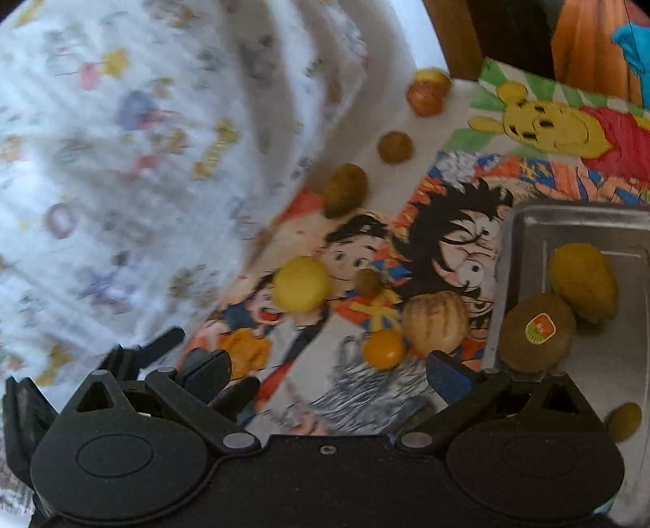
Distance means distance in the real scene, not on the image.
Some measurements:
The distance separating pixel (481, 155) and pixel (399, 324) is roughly twenty-four centimetres.
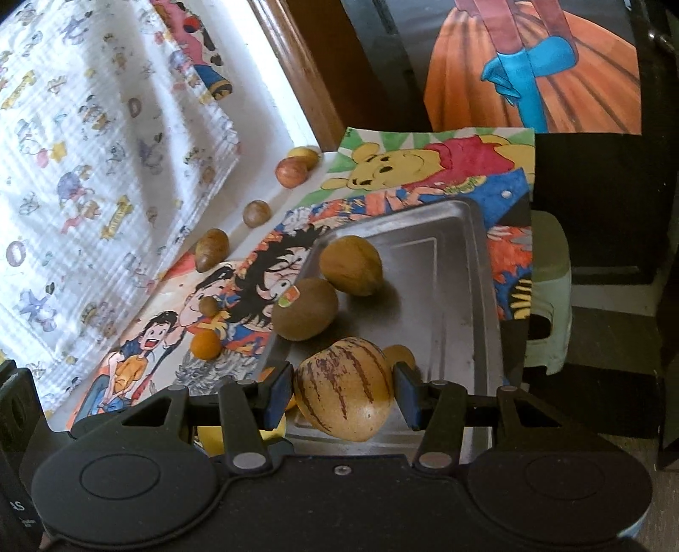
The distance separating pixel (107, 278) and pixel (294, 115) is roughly forty-nine centimetres.
